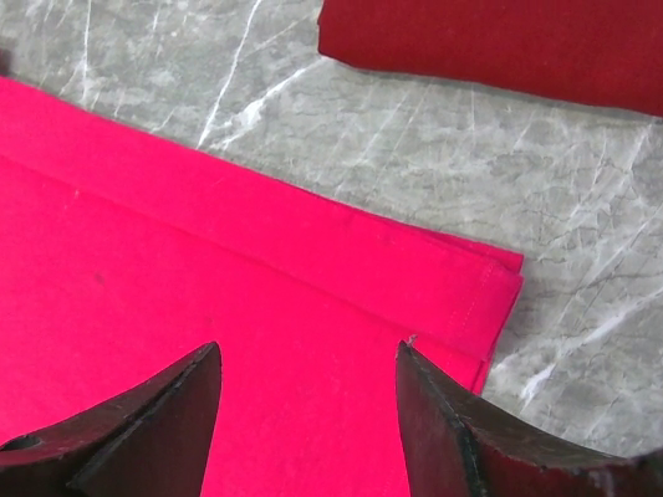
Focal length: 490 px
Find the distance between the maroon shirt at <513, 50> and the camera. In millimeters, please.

212 millimeters.

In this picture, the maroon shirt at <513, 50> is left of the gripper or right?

Right.

